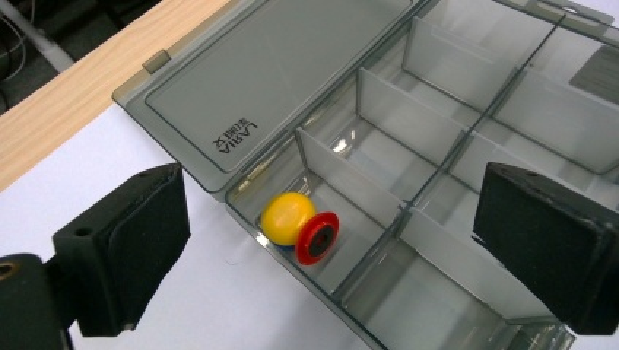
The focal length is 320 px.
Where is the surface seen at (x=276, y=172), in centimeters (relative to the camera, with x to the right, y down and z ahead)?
(-2.0, -0.1, 19.1)

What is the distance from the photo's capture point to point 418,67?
20.5cm

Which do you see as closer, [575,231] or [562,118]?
[575,231]

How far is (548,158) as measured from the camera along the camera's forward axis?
0.584 ft

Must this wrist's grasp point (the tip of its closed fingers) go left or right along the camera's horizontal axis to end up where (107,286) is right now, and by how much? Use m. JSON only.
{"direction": "left", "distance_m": 0.046}

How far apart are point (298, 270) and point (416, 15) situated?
6.14 inches

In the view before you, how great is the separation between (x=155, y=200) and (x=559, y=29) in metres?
0.220

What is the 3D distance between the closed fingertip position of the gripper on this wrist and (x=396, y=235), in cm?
6.3

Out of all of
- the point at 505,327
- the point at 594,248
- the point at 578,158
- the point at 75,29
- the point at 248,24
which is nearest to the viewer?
the point at 594,248

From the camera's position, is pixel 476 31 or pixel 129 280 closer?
pixel 129 280

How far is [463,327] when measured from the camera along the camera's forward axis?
14.6 cm

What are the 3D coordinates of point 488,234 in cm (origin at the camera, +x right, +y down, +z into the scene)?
(5.2, 1.7, 9.2)

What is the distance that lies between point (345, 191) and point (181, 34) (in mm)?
231

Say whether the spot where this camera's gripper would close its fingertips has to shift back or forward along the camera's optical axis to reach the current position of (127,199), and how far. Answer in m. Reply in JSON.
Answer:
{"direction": "back", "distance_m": 0.045}

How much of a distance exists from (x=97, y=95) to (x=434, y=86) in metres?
0.271

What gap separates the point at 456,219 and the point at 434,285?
37 millimetres

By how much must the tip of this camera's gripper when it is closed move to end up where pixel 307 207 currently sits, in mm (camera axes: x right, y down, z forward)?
(-11, 9, 49)

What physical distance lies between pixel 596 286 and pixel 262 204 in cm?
14.9

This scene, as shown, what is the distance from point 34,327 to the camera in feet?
0.148

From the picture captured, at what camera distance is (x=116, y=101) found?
216 millimetres

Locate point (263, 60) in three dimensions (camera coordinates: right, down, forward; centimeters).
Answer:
(-3.4, -8.4, 23.3)

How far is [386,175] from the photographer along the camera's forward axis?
18.4cm

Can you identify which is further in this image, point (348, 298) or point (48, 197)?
point (48, 197)

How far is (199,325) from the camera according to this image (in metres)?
0.160

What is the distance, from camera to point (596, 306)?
0.060 m

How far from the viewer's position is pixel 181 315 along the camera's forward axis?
6.41 inches

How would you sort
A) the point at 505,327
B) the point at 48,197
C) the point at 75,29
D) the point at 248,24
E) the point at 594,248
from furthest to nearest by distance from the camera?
the point at 75,29
the point at 248,24
the point at 48,197
the point at 505,327
the point at 594,248
